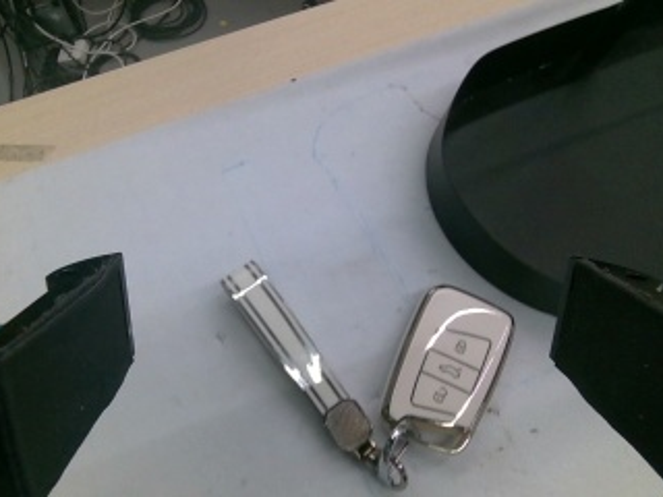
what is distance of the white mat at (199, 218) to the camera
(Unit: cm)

Roughly 22.9 centimeters from the viewpoint.

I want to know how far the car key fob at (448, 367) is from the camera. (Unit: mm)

The camera is 185 millimeters from the car key fob at (448, 367).

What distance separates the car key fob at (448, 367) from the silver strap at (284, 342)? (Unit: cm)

Approximately 6.7 centimeters.

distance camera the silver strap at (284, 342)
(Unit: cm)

Somewhere near 18.6 centimeters.

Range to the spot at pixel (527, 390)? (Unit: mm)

198 millimeters or so.

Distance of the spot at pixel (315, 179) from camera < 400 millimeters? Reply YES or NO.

YES

